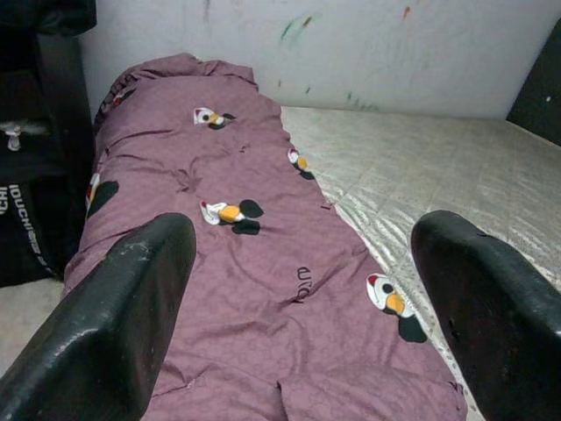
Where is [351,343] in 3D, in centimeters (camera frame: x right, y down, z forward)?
(9.2, 18.3, 49.2)

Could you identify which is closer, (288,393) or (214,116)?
(288,393)

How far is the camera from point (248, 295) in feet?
1.737

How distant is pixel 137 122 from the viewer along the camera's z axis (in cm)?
91.5

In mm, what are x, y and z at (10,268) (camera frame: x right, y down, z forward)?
(-714, 152, 927)

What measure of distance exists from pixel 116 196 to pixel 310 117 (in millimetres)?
797

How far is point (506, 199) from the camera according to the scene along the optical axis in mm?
987

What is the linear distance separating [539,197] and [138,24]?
4.304ft

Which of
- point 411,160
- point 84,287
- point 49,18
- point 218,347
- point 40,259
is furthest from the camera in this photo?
point 411,160

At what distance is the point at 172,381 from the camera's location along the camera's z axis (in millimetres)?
406

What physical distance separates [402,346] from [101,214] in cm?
56.3

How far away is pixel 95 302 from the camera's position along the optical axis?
60mm

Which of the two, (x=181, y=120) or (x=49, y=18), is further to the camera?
(x=181, y=120)

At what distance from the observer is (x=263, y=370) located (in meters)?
0.436

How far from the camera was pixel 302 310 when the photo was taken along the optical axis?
0.523 m

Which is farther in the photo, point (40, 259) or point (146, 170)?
point (40, 259)

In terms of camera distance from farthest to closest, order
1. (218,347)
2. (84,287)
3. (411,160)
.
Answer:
(411,160), (218,347), (84,287)

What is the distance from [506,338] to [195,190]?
71.5 centimetres

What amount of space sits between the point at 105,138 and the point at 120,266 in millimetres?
974

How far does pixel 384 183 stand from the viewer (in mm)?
950

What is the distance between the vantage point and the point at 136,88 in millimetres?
1049

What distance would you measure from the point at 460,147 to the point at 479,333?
1379 mm

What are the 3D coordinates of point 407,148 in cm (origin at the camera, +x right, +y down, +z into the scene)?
(41.1, -20.6, 119.2)
